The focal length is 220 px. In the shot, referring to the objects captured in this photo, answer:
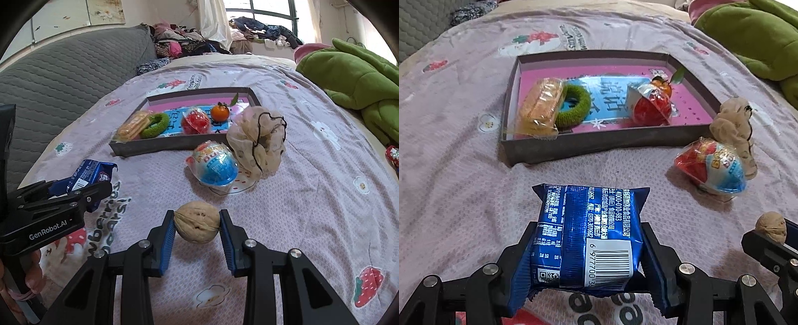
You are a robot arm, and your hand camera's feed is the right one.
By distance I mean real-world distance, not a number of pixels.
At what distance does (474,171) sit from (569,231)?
156 millimetres

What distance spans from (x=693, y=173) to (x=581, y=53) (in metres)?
0.296

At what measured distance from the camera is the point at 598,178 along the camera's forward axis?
21.2cm

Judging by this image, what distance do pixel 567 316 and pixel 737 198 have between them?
0.668 feet

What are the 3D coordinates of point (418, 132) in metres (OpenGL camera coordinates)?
(-0.255, 0.046, -0.227)

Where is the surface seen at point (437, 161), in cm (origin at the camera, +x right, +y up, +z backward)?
(-18.5, 0.3, -19.9)

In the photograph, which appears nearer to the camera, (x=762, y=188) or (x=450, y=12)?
(x=762, y=188)

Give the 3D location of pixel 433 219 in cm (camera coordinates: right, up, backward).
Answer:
(-15.8, -5.3, -15.8)

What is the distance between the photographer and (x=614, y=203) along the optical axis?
0.108 m

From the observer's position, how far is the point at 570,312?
0.127m

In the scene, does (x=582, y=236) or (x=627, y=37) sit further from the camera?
(x=627, y=37)

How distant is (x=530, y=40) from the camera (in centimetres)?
45.4

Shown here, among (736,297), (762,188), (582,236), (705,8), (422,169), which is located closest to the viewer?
(736,297)

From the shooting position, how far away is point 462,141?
0.223 metres

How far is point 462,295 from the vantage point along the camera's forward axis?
0.059 metres

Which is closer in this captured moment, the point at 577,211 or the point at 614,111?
the point at 577,211

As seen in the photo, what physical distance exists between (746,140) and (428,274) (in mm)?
338

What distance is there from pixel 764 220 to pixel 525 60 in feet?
1.328

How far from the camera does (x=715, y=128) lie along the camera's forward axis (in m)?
0.219

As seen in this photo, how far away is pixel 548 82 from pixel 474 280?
0.228 meters

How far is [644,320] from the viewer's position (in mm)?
120

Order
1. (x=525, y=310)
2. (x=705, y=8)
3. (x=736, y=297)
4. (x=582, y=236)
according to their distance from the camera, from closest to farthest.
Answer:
(x=736, y=297)
(x=582, y=236)
(x=525, y=310)
(x=705, y=8)

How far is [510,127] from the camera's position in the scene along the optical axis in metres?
0.232
